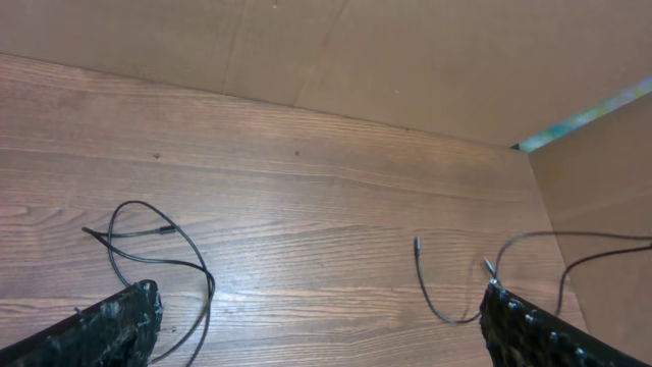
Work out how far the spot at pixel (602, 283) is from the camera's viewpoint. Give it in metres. 0.797 m
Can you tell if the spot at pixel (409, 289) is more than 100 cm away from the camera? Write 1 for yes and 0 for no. 0
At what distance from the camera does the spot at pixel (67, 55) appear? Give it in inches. 21.5 in
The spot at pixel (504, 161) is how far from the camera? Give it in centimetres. 94.4 cm
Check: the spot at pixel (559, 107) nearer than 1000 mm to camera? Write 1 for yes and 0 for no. 1
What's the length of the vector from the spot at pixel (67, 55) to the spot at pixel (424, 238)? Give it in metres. 0.747 m
